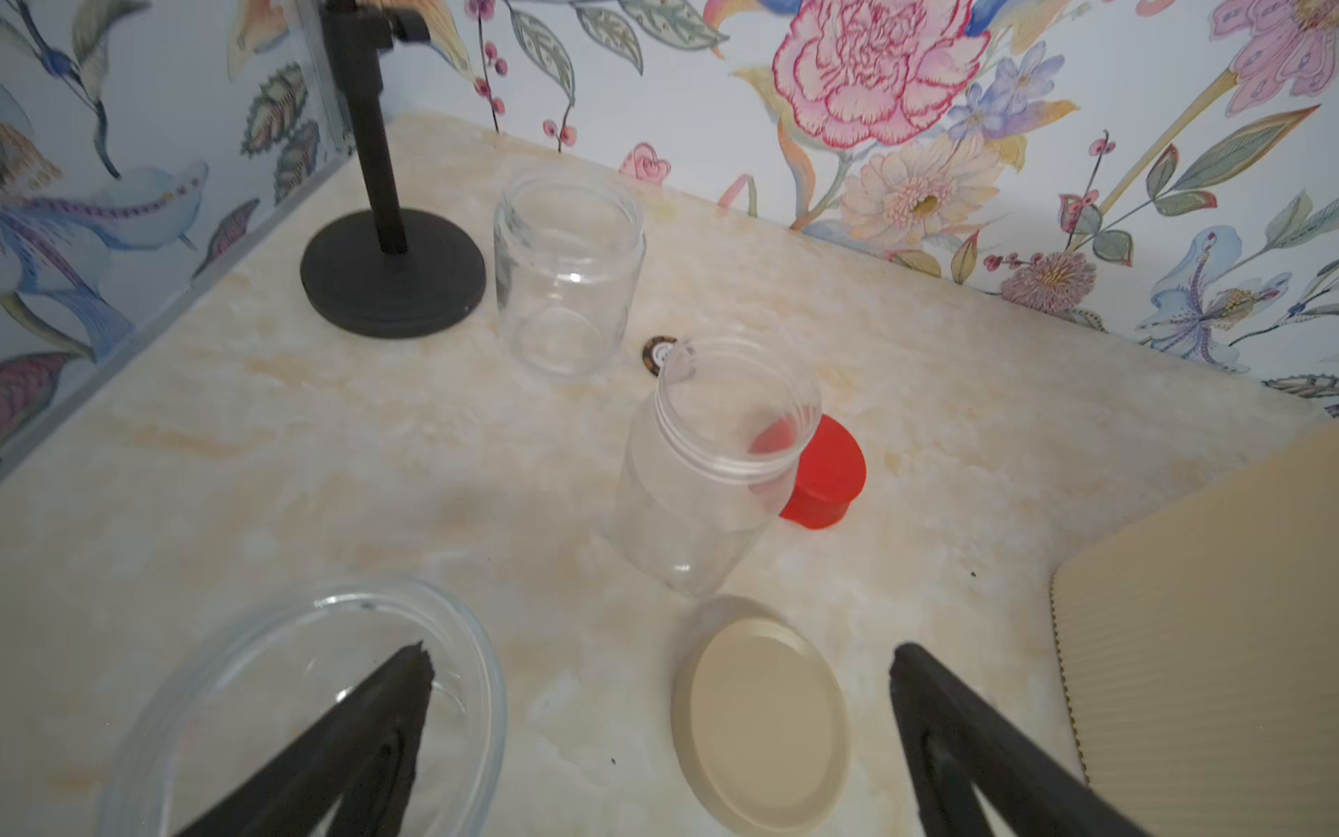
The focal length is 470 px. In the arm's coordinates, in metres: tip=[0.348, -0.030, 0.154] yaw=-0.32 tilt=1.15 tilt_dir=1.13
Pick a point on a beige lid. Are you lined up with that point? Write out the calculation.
Beige lid: pixel (761, 716)
Going straight down, the gripper lands at: (579, 743)
Offset right in the image ≈ 0.079 m
Offset up in the image ≈ 0.009 m
Image right, in the arm's axes = (cos(yaw), sin(yaw)) = (cos(-0.32), sin(-0.32)) = (0.949, -0.315)
Image up, in the arm's axes = (-sin(yaw), cos(yaw)) = (0.315, 0.949)
Move = offset right × image right + offset up × image up = 0.079 × (0.949, -0.315) + 0.009 × (0.315, 0.949) = (0.078, -0.016) m
Target = tip + move = (0.348, -0.030) + (0.078, -0.016) = (0.426, -0.046) m
Distance to move = √(0.078² + (-0.016)²) = 0.080 m
Lined up (within 0.02 m)? 0.080 ≥ 0.02, so no
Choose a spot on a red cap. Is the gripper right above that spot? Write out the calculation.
Red cap: pixel (824, 472)
Going straight down, the gripper lands at: (579, 743)
Offset right in the image ≈ 0.133 m
Offset up in the image ≈ 0.132 m
Image right, in the arm's axes = (cos(yaw), sin(yaw)) = (cos(-0.32), sin(-0.32)) = (0.949, -0.315)
Image up, in the arm's axes = (-sin(yaw), cos(yaw)) = (0.315, 0.949)
Move = offset right × image right + offset up × image up = 0.133 × (0.949, -0.315) + 0.132 × (0.315, 0.949) = (0.168, 0.083) m
Target = tip + move = (0.348, -0.030) + (0.168, 0.083) = (0.516, 0.053) m
Distance to move = √(0.168² + 0.083²) = 0.187 m
Lined up (within 0.02 m)? 0.187 ≥ 0.02, so no
